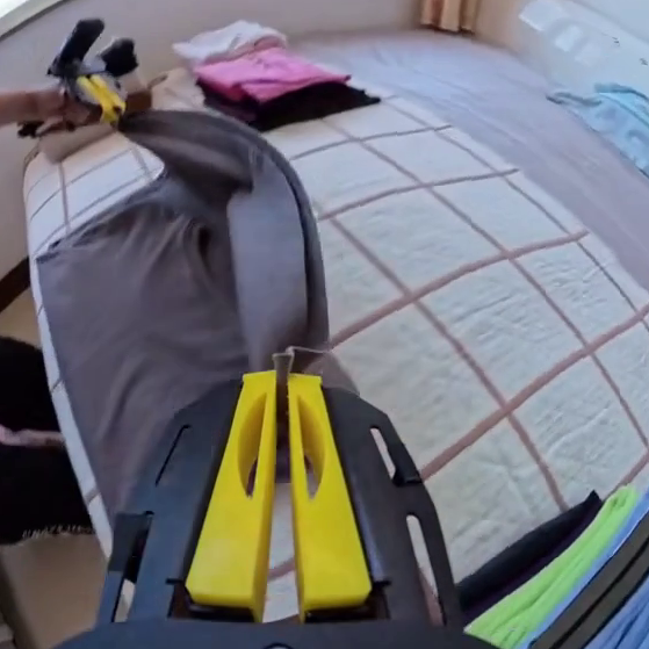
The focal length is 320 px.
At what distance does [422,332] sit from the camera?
34.5 cm

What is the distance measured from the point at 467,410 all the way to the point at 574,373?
0.160 metres

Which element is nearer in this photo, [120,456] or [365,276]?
[120,456]

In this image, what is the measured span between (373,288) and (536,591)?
33.0cm

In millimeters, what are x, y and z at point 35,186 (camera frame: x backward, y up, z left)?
(-612, 419, 700)

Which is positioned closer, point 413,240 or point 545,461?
point 545,461

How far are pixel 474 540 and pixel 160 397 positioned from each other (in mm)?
339

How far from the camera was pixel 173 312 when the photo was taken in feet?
1.163

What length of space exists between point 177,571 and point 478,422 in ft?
1.018

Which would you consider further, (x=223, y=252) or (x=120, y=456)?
(x=223, y=252)

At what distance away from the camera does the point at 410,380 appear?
31.6cm

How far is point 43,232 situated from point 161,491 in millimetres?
704

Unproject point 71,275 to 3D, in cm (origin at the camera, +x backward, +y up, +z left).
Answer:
(-39.6, 9.7, 36.3)

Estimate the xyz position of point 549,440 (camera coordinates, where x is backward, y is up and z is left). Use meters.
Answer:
(-0.283, -0.103, -0.241)

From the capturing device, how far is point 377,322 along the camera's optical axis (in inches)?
13.82

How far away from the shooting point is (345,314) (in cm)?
35.7

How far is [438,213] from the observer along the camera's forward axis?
0.448m

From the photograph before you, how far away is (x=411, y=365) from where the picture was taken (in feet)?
1.067

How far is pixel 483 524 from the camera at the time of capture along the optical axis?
243 millimetres

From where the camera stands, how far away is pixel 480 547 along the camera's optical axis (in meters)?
0.232

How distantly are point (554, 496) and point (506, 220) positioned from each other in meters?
0.379
